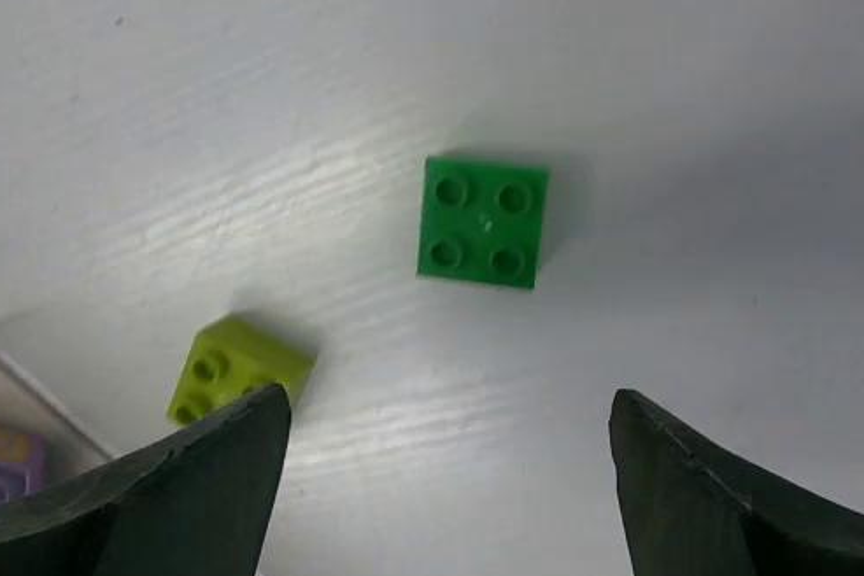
forward reach from the jaw tips to the loose dark green lego at (484, 223) (inches):
2
the yellow-green lego at (237, 370) left-right relation to gripper:
left
